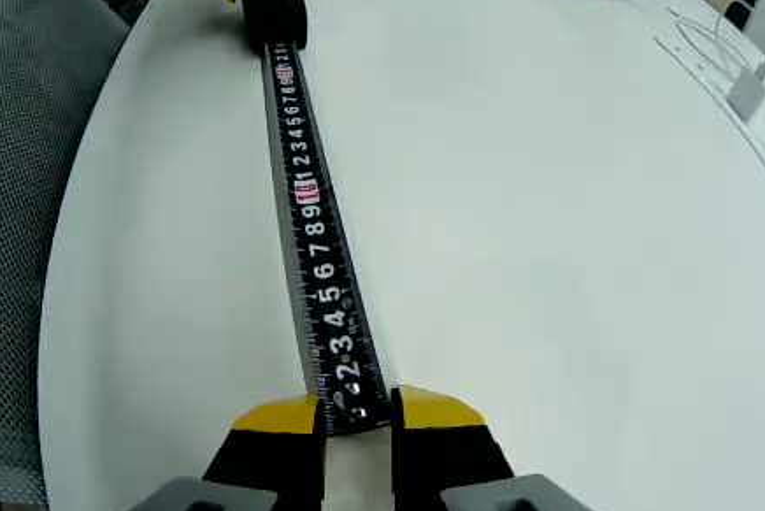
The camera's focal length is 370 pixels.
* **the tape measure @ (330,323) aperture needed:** 0.027 metres
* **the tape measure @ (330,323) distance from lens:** 0.135 metres
